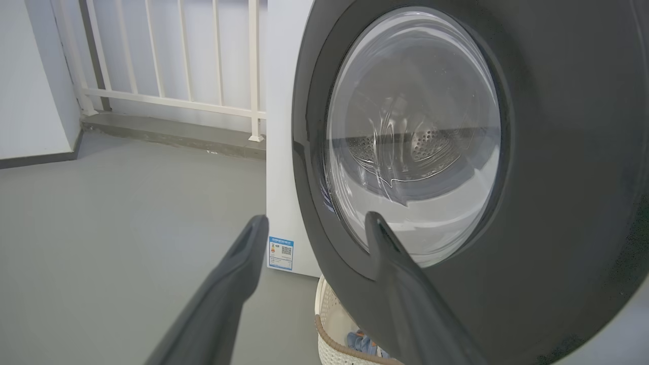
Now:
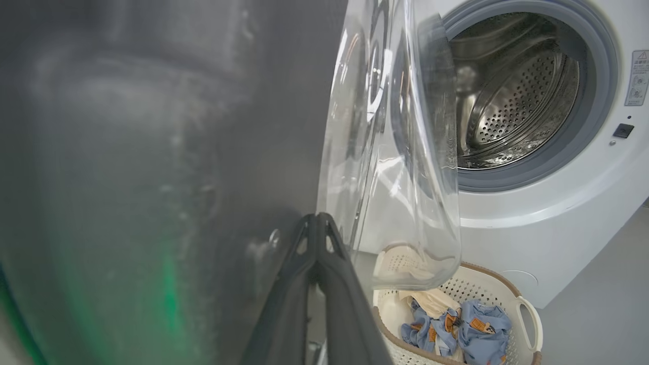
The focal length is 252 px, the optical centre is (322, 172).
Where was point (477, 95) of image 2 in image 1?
[407, 119]
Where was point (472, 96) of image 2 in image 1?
[405, 119]
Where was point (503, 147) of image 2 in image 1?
[434, 164]
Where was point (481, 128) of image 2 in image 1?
[414, 147]
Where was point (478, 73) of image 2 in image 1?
[407, 99]
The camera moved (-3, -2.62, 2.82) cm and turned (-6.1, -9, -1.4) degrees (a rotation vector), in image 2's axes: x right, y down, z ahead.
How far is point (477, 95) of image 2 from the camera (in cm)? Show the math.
Match in image 1: (407, 119)
Lens distortion: small
With the camera's turn undone = (407, 119) rotated by (6.1, 9, 1.4) degrees = (459, 88)
Parallax in x = 459 - 477 = -18 px
Pixels from centre = 459 - 322 = 137 px
Depth = (focal length * move right - pixels from centre * move ahead) / parallax = (252 * (-3) - 137 * 2.82) / (-18) = (-756 - 386.34) / (-18) = -1142.34 / (-18) = 63.5 cm
